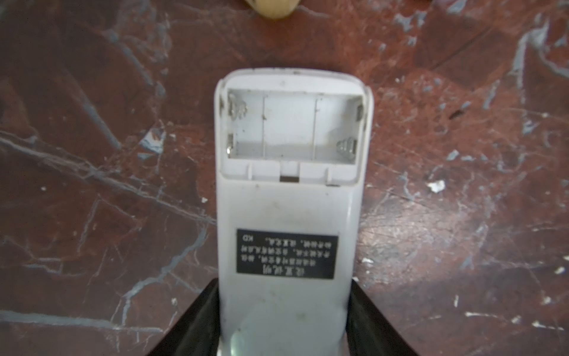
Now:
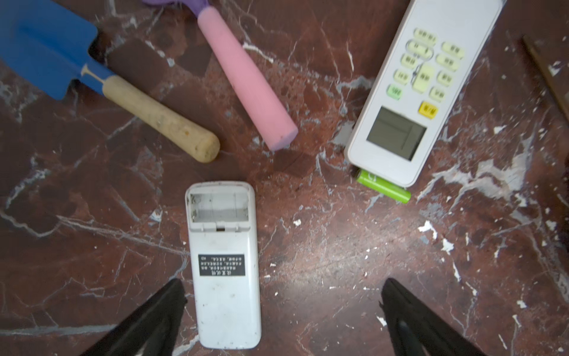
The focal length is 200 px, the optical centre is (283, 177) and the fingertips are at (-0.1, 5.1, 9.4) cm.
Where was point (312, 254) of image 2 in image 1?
[450, 250]
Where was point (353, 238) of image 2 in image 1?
[547, 232]
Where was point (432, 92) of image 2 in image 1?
out of view
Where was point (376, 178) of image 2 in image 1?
out of view
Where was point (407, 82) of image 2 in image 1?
out of view
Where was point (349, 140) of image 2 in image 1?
out of view
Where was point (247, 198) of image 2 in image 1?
[358, 112]
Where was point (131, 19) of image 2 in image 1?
out of view
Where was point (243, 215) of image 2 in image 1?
[337, 154]
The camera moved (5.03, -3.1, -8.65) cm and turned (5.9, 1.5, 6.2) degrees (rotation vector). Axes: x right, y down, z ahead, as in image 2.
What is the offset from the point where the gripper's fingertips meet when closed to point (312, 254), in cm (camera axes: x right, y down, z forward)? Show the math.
Match in image 1: (450, 250)
Lens distortion: small
Corrected for the turn = (450, 250) rotated by (-5.9, -1.5, -6.2) degrees = (456, 253)
Parallax in x = 456 - 312 = 144 px
Pixels from centre = 456 - 283 = 173 px
Depth = (focal length * move right - pixels from centre * move ahead) / parallax = (200 * 5.03 - 173 * (-8.65)) / 144 = (1006 - (-1496.45)) / 144 = 2502.45 / 144 = 17.4 cm
Right of the camera: about 2.5 cm
Down from the camera: about 6.2 cm
Offset = (right, down, depth) - fingertips = (2.5, 6.2, 17.4) - (-0.1, 5.1, 9.4) = (2.6, 1.1, 8.0) cm
Between the fingers? no
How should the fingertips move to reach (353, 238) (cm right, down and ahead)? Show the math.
Match in image 1: (547, 232)
Lens distortion: small
Corrected for the turn = (547, 232) rotated by (-5.9, -1.5, -6.2) degrees = (545, 224)
Parallax in x = 545 - 353 = 192 px
Pixels from centre = 545 - 283 = 262 px
Depth = (focal length * move right - pixels from centre * move ahead) / parallax = (200 * 5.03 - 262 * (-8.65)) / 192 = (1006 - (-2266.3)) / 192 = 3272.3 / 192 = 17.0 cm
Right of the camera: about 6.0 cm
Down from the camera: about 4.9 cm
Offset = (right, down, depth) - fingertips = (6.0, 4.9, 17.0) - (-0.1, 5.1, 9.4) = (6.1, -0.2, 7.6) cm
Between the fingers? no
